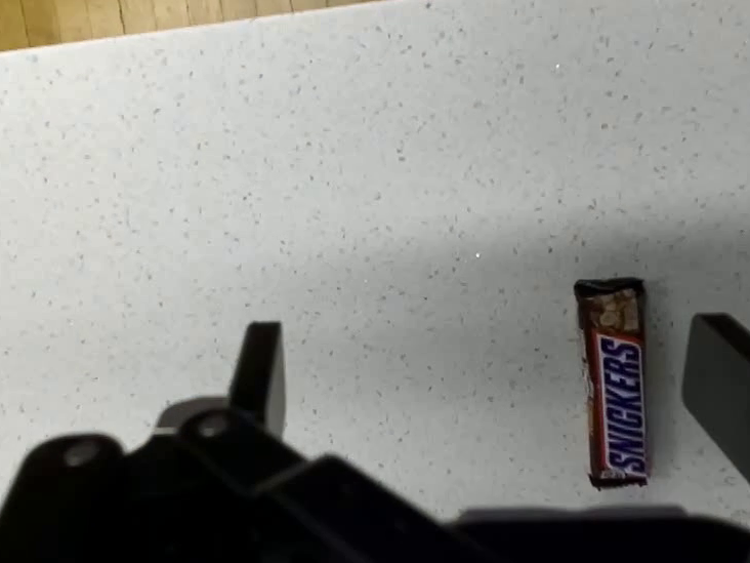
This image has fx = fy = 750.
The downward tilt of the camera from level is 73°.
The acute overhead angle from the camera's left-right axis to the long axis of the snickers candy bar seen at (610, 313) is 84°.
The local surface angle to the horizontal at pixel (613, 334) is 7°.
